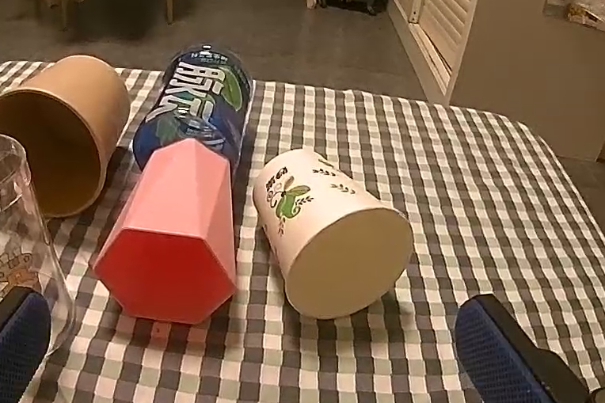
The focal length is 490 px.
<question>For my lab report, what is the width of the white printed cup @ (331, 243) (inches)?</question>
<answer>approx. 2.6in</answer>
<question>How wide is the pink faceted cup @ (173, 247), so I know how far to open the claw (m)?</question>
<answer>approx. 0.060m</answer>
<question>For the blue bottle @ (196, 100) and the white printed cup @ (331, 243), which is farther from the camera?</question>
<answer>the blue bottle</answer>
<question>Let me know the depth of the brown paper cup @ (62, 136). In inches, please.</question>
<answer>approx. 13.6in</answer>
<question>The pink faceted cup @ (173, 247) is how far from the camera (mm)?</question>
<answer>approx. 213mm</answer>
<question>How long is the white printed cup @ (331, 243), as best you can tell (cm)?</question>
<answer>approx. 9.4cm</answer>
